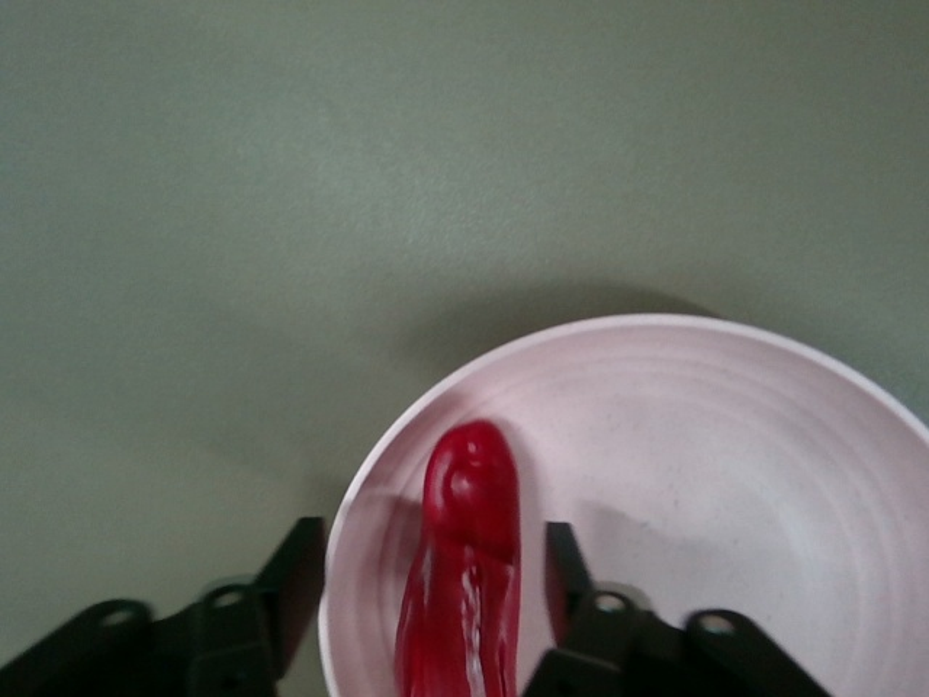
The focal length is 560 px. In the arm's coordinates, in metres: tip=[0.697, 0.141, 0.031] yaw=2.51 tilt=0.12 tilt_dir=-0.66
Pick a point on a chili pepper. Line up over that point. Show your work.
Chili pepper: at (465, 558)
Going straight down, the gripper lands at: (433, 567)
Error right in the picture ≈ 0.010 m
Error up in the picture ≈ 0.003 m
Picture right, in the arm's axes = (cos(yaw), sin(yaw)) = (cos(2.51), sin(2.51)) = (-0.807, 0.590)
Picture up, in the arm's axes = (-sin(yaw), cos(yaw)) = (-0.590, -0.807)
Move = error right × picture right + error up × picture up = 0.010 × (-0.807, 0.590) + 0.003 × (-0.590, -0.807) = (-0.010, 0.003) m
Goal = tip + move = (0.697, 0.141) + (-0.010, 0.003) = (0.687, 0.144) m
Distance to move = √((-0.010)² + 0.003²) = 0.010 m
Lined up before the move (within 0.02 m)? 0.010 < 0.02, so yes
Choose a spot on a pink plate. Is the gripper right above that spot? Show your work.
Pink plate: at (726, 481)
Going straight down, the gripper lands at: (433, 567)
Error right in the picture ≈ 0.088 m
Error up in the picture ≈ 0.020 m
Picture right, in the arm's axes = (cos(yaw), sin(yaw)) = (cos(2.51), sin(2.51)) = (-0.807, 0.590)
Picture up, in the arm's axes = (-sin(yaw), cos(yaw)) = (-0.590, -0.807)
Move = error right × picture right + error up × picture up = 0.088 × (-0.807, 0.590) + 0.020 × (-0.590, -0.807) = (-0.083, 0.036) m
Goal = tip + move = (0.697, 0.141) + (-0.083, 0.036) = (0.614, 0.177) m
Distance to move = √((-0.083)² + 0.036²) = 0.090 m
Lined up (within 0.02 m)? 0.090 ≥ 0.02, so no
